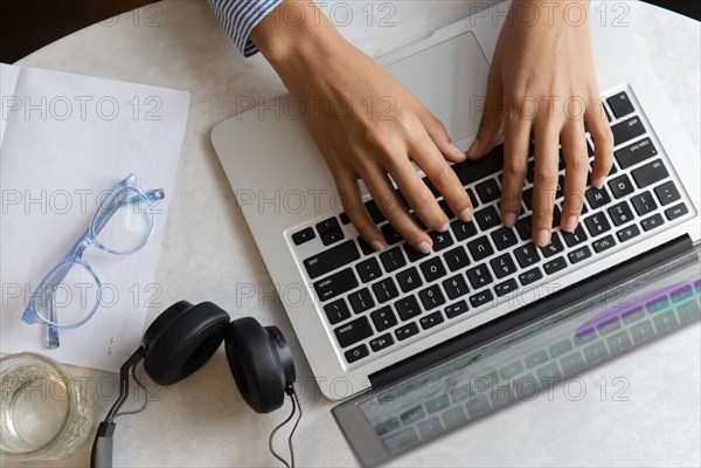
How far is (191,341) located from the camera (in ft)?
2.26

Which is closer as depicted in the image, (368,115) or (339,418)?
(339,418)

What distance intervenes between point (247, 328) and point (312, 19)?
31cm

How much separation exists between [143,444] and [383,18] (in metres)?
0.48

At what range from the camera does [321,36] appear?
78cm

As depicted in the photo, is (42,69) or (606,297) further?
(42,69)

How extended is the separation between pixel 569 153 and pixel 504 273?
127mm

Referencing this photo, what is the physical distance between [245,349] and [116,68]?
324 mm

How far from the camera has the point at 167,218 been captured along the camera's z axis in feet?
2.57

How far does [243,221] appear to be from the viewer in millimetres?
779

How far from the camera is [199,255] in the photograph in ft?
2.56

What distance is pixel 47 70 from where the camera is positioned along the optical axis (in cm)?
80

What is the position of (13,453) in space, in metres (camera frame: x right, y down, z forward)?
(-0.29, 0.19, 0.69)

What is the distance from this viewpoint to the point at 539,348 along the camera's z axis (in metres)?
0.66

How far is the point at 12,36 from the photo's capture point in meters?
1.23

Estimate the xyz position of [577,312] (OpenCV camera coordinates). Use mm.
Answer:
(189, 66, 661)

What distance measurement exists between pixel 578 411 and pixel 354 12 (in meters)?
0.45

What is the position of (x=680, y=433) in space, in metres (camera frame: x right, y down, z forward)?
(0.31, 0.19, 0.74)

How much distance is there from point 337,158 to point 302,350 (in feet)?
0.61

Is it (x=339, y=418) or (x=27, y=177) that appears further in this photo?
(x=27, y=177)

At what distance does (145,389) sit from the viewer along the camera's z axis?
29.8 inches
